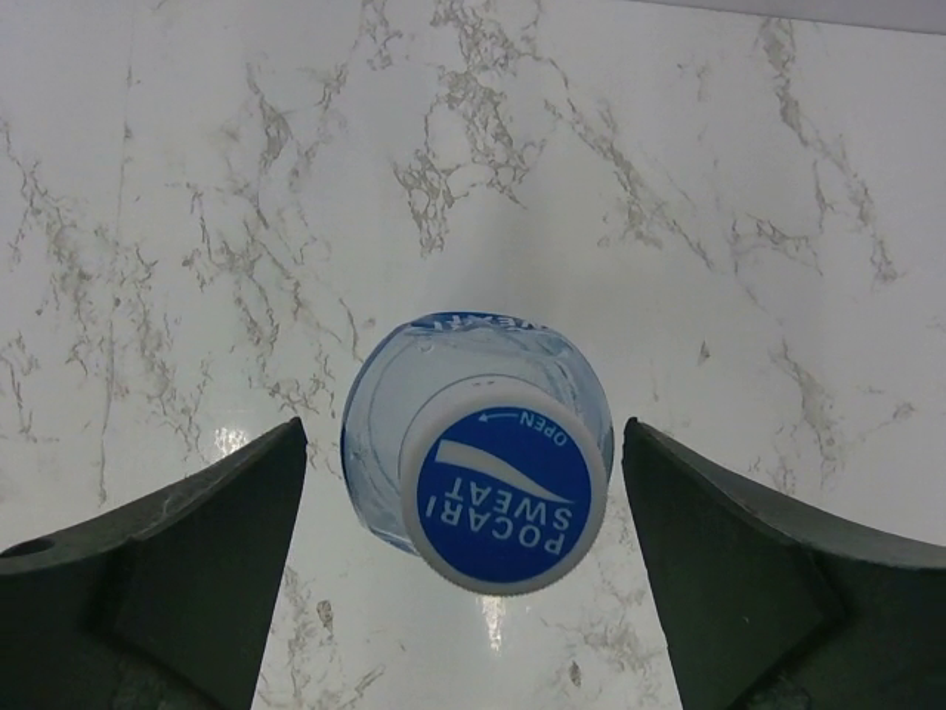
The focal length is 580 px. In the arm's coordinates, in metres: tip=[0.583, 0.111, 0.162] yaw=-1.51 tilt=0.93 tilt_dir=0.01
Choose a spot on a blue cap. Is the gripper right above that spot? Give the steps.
Blue cap: pixel (498, 502)
Where the gripper would land: (462, 437)
Gap right in the picture ≈ 0.002 m
Gap up in the picture ≈ -0.004 m
Picture right, in the arm's axes = (cos(yaw), sin(yaw)) = (cos(-1.51), sin(-1.51)) = (0.061, -0.998)
Picture up, in the arm's axes = (-sin(yaw), cos(yaw)) = (0.998, 0.061)
Move = gap right * picture right + gap up * picture up = 0.002 * (0.061, -0.998) + (-0.004) * (0.998, 0.061) = (-0.004, -0.002) m
Target = tip + move = (0.583, 0.111) + (-0.004, -0.002) = (0.579, 0.109) m
Distance to move = sqrt((-0.004)^2 + (-0.002)^2) = 0.004 m
Lined up (within 0.02 m)? 0.004 < 0.02, so yes
